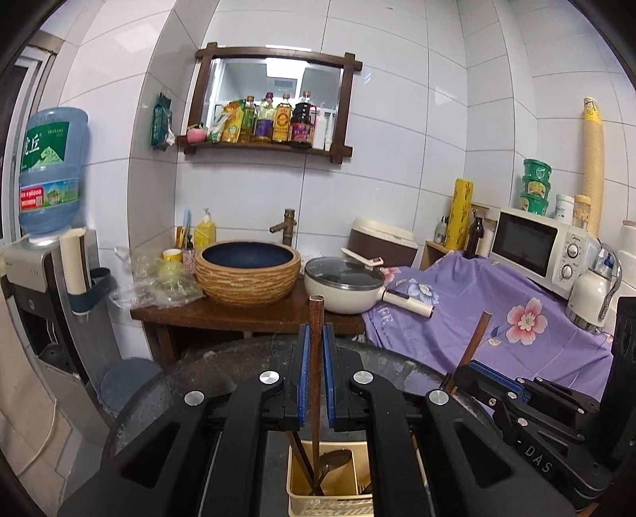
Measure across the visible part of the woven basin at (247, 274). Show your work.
True size ≈ 35.2 cm
Opposite edges: (194, 273), (299, 273)
Apparent size = 299 − 194 = 105 px
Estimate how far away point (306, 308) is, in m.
0.82
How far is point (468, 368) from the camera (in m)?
0.13
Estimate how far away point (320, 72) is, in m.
0.87
